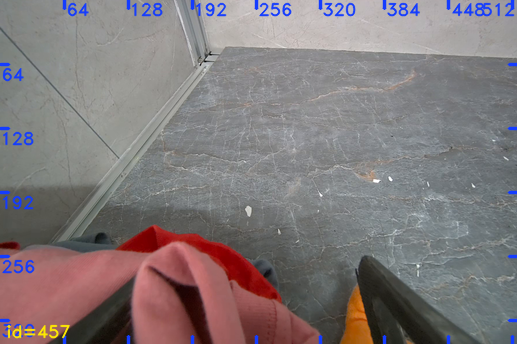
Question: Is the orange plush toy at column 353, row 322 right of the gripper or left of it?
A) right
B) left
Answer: A

